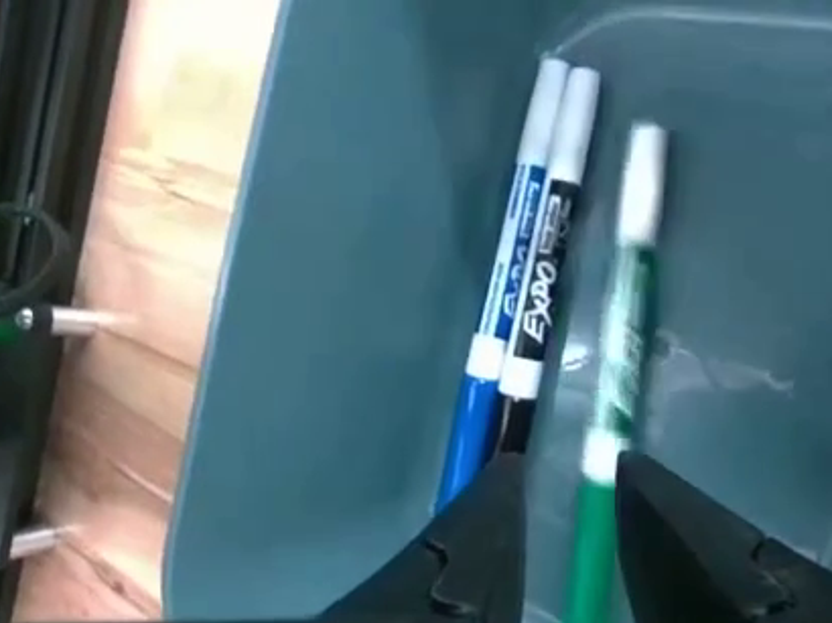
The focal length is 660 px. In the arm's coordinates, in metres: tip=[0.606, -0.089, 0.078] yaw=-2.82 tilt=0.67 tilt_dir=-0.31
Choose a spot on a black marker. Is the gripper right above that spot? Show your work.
Black marker: at (552, 266)
Where the gripper would land: (696, 444)
Offset right in the image ≈ -0.035 m
Offset up in the image ≈ 0.047 m
Image right, in the arm's axes = (cos(yaw), sin(yaw)) = (cos(-2.82), sin(-2.82)) = (-0.949, -0.316)
Image up, in the arm's axes = (-sin(yaw), cos(yaw)) = (0.316, -0.949)
Move = offset right × image right + offset up × image up = -0.035 × (-0.949, -0.316) + 0.047 × (0.316, -0.949) = (0.048, -0.034) m
New position = tip + move = (0.606, -0.089) + (0.048, -0.034) = (0.654, -0.123) m
Length of the move = √(0.048² + (-0.034)²) = 0.059 m
Lined up (within 0.02 m)? 0.059 ≥ 0.02, so no
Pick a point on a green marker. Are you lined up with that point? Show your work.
Green marker: at (621, 345)
Where the gripper would land: (696, 444)
Offset right in the image ≈ -0.018 m
Offset up in the image ≈ 0.026 m
Image right, in the arm's axes = (cos(yaw), sin(yaw)) = (cos(-2.82), sin(-2.82)) = (-0.949, -0.316)
Image up, in the arm's axes = (-sin(yaw), cos(yaw)) = (0.316, -0.949)
Move = offset right × image right + offset up × image up = -0.018 × (-0.949, -0.316) + 0.026 × (0.316, -0.949) = (0.025, -0.019) m
New position = tip + move = (0.606, -0.089) + (0.025, -0.019) = (0.631, -0.108) m
Length of the move = √(0.025² + (-0.019)²) = 0.031 m
Lined up (within 0.02 m)? 0.031 ≥ 0.02, so no
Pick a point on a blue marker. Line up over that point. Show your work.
Blue marker: at (506, 266)
Where the gripper would land: (696, 444)
Offset right in the image ≈ -0.047 m
Offset up in the image ≈ 0.047 m
Image right, in the arm's axes = (cos(yaw), sin(yaw)) = (cos(-2.82), sin(-2.82)) = (-0.949, -0.316)
Image up, in the arm's axes = (-sin(yaw), cos(yaw)) = (0.316, -0.949)
Move = offset right × image right + offset up × image up = -0.047 × (-0.949, -0.316) + 0.047 × (0.316, -0.949) = (0.059, -0.030) m
New position = tip + move = (0.606, -0.089) + (0.059, -0.030) = (0.665, -0.119) m
Length of the move = √(0.059² + (-0.030)²) = 0.066 m
Lined up already (within 0.02 m)? 0.066 ≥ 0.02, so no
